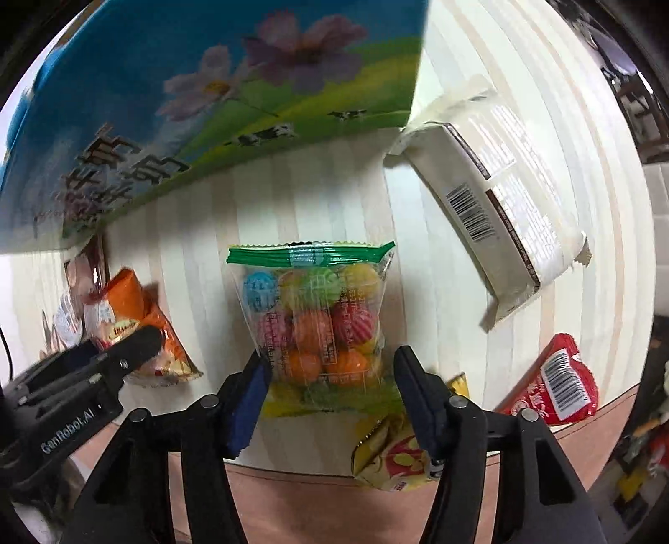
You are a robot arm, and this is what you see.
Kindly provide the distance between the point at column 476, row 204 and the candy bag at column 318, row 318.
About 8.0 centimeters apart.
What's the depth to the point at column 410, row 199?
I'd say 11.3 centimeters.
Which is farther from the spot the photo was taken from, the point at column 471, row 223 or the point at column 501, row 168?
The point at column 471, row 223 is deeper.
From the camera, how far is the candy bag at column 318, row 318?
The candy bag at column 318, row 318 sits about 9.5 centimeters away.
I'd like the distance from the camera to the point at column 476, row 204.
About 9.3 centimeters from the camera.
